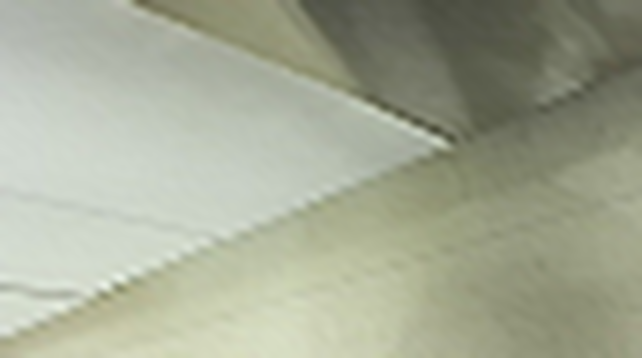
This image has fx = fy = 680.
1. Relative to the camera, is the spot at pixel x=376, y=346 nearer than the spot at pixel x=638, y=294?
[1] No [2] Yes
1
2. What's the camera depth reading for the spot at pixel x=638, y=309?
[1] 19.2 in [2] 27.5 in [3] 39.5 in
2
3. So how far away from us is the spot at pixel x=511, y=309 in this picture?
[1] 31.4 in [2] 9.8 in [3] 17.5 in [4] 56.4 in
1
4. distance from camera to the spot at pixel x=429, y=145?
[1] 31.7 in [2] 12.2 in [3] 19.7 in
1
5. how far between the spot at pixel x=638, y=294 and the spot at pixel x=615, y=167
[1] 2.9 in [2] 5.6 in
2
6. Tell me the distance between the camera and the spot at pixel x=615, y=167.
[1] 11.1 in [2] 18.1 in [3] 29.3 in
3
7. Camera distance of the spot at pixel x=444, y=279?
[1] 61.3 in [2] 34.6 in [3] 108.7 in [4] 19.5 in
2
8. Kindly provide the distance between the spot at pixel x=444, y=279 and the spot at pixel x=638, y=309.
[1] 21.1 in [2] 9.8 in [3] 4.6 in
2
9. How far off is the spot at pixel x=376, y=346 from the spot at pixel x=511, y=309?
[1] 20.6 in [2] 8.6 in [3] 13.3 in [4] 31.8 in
2
